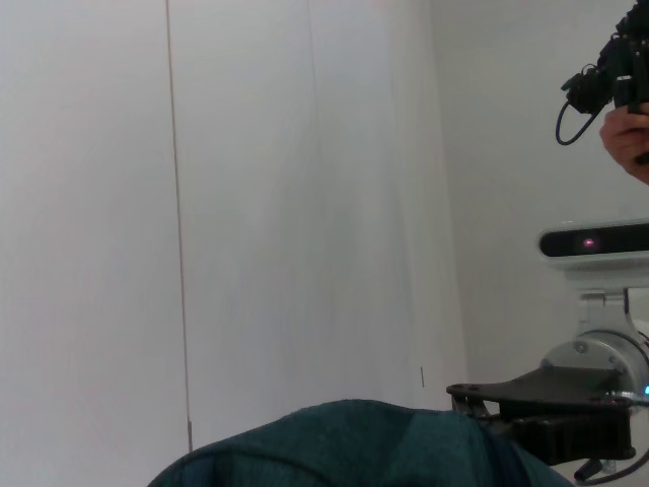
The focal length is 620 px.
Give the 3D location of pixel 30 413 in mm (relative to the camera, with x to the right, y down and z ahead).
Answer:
(-221, 129, 481)

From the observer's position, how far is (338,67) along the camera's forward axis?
3.613ft

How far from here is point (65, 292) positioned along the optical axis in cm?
52.3

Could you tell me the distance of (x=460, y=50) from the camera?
1670 millimetres

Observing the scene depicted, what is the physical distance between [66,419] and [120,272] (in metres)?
0.14

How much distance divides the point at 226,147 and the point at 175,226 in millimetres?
149

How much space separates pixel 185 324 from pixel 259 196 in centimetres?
22.7

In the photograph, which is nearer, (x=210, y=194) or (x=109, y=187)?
(x=109, y=187)

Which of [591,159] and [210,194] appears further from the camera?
[591,159]

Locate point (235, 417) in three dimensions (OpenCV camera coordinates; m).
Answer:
(-0.093, 0.194, 0.701)

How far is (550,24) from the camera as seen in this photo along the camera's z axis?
5.107ft

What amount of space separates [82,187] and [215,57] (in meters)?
0.29

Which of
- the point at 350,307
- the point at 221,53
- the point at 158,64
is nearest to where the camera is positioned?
the point at 158,64

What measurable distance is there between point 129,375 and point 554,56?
4.480 feet

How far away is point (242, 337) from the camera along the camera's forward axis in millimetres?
733

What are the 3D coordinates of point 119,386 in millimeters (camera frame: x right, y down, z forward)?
(-179, 126, 561)

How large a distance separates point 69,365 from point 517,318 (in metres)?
1.22

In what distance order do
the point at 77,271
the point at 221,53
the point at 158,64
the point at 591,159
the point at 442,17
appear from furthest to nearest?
the point at 442,17 → the point at 591,159 → the point at 221,53 → the point at 158,64 → the point at 77,271

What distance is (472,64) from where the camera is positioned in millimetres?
1650

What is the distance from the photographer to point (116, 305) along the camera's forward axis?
0.57 metres

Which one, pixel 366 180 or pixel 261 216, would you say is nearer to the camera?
pixel 261 216

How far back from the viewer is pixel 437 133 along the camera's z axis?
1.62 meters

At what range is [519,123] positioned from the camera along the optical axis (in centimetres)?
156.9
